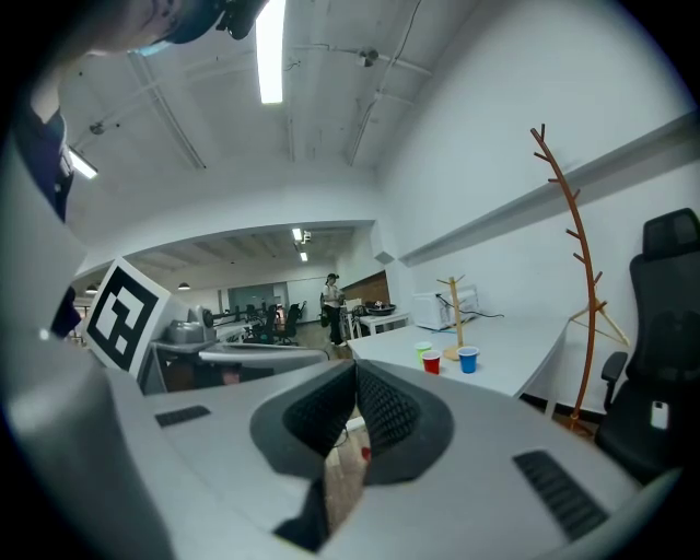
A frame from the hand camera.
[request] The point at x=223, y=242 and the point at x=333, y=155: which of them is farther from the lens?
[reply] the point at x=223, y=242
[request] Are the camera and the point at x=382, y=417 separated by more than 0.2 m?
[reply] no
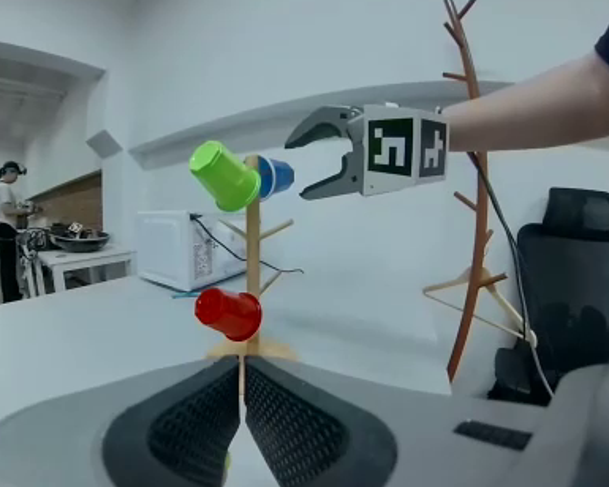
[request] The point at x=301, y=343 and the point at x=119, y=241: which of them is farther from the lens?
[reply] the point at x=119, y=241
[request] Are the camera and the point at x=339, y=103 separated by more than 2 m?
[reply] no
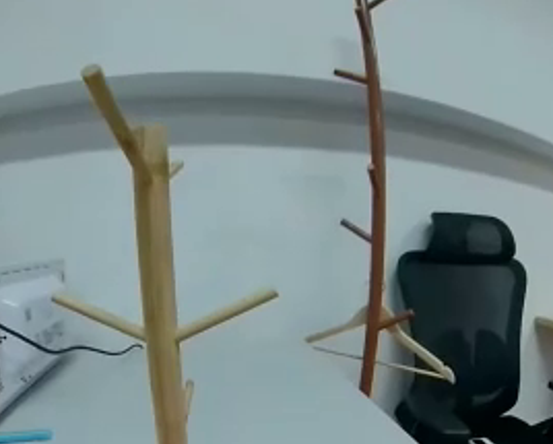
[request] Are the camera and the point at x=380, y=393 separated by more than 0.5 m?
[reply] yes
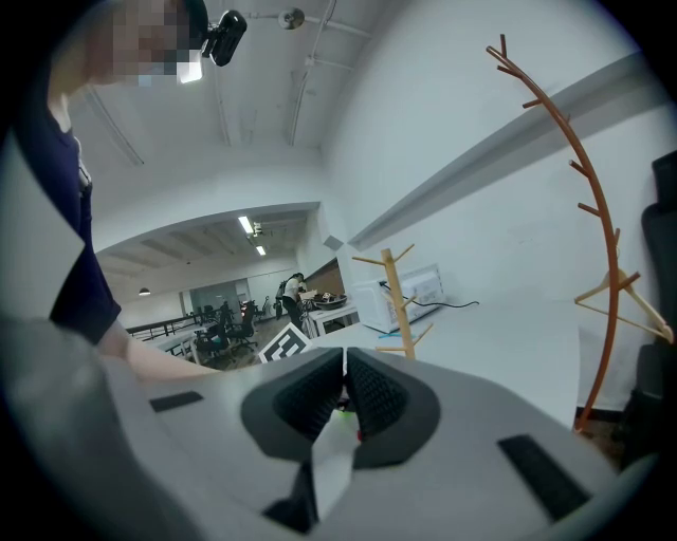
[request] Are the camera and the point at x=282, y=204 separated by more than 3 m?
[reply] no
